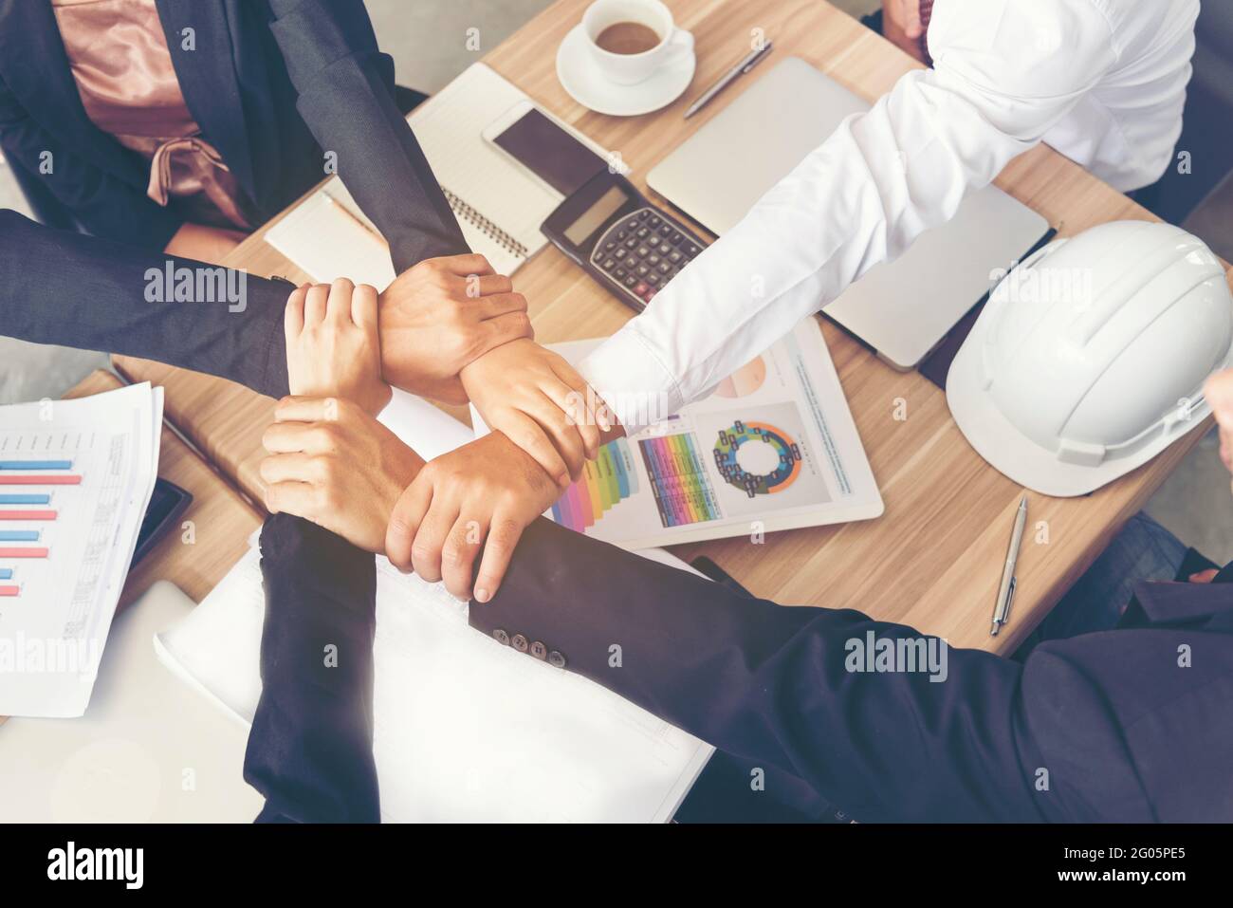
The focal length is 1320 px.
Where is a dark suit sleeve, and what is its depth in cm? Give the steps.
Pixel: (776, 682)
Opposite edges: (509, 579), (1032, 791)
Span in the image = √((1032 − 509)² + (791 − 579)²) = 564 px
Actual span ≈ 43.3 cm
Depth = focal length × actual span / span in the image = 1320 × 43.3 / 564 = 101.3 cm
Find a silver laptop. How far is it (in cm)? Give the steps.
Pixel: (888, 290)
Opposite edges: (707, 123), (984, 294)
Span in the image = √((984 − 707)² + (294 − 123)²) = 326 px
Actual span ≈ 31.4 cm
Depth = focal length × actual span / span in the image = 1320 × 31.4 / 326 = 127.1 cm
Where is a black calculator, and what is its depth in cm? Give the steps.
Pixel: (621, 238)
Opposite edges: (560, 204), (678, 270)
Span in the image = √((678 − 560)² + (270 − 204)²) = 135 px
Actual span ≈ 13.0 cm
Depth = focal length × actual span / span in the image = 1320 × 13.0 / 135 = 127.1 cm
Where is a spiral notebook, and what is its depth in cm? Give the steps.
Pixel: (459, 174)
Opposite edges: (288, 258), (570, 127)
Span in the image = √((570 − 288)² + (258 − 127)²) = 311 px
Actual span ≈ 30.5 cm
Depth = focal length × actual span / span in the image = 1320 × 30.5 / 311 = 129.5 cm
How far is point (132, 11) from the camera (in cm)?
139.6
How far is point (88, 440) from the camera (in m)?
1.201
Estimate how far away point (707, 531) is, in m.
1.171
